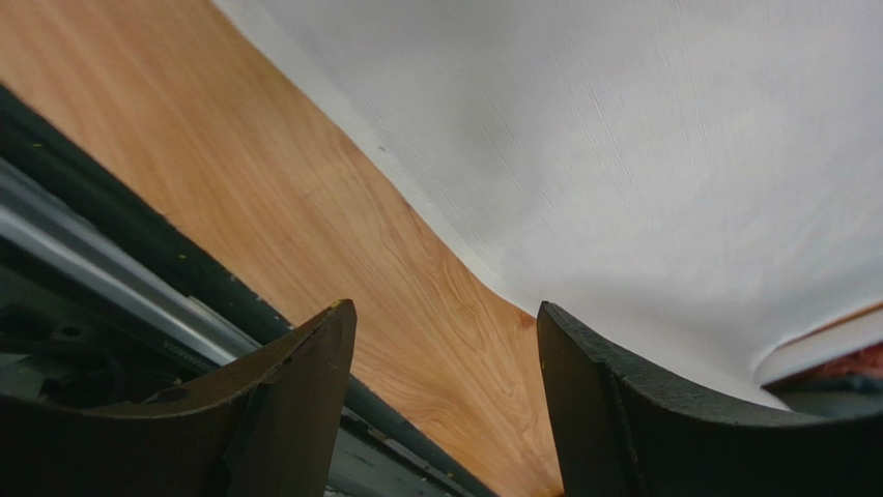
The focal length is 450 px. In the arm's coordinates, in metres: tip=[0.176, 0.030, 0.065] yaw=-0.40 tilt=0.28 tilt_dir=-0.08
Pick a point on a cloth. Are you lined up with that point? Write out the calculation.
Cloth: pixel (626, 144)
Going straight down, the gripper lands at: (408, 194)
Offset right in the picture ~ 0.099 m
Offset up in the picture ~ 0.012 m
Picture right, in the arm's axes = (cos(yaw), sin(yaw)) = (cos(-0.40), sin(-0.40)) = (0.921, -0.389)
Picture up, in the arm's axes = (-sin(yaw), cos(yaw)) = (0.389, 0.921)
Move = offset right * picture right + offset up * picture up = 0.099 * (0.921, -0.389) + 0.012 * (0.389, 0.921) = (0.096, -0.027) m
Goal = tip + move = (0.176, 0.030) + (0.096, -0.027) = (0.272, 0.003) m
Distance to move = sqrt(0.096**2 + (-0.027)**2) = 0.100 m
Lined up (within 0.02 m)? 0.100 >= 0.02, so no
